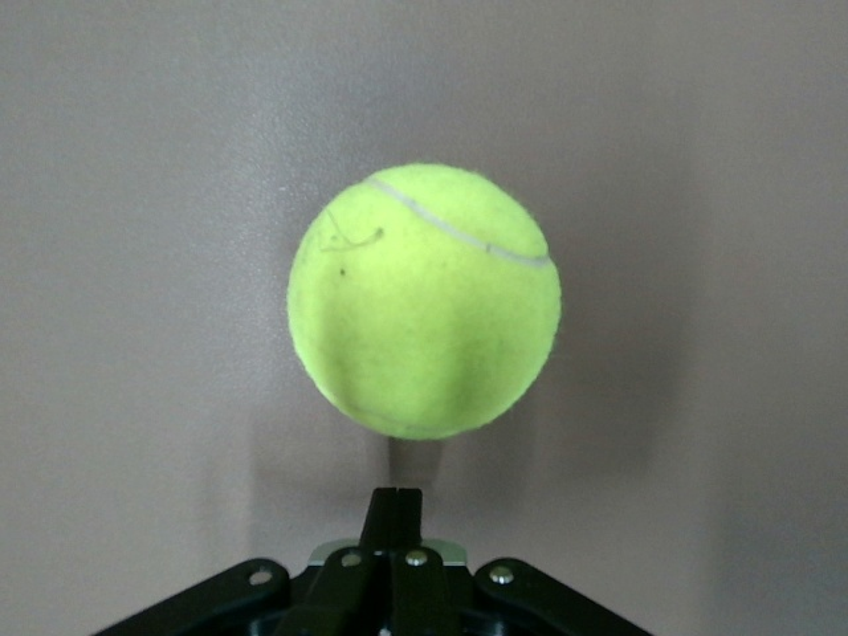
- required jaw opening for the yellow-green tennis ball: 5.9 centimeters.
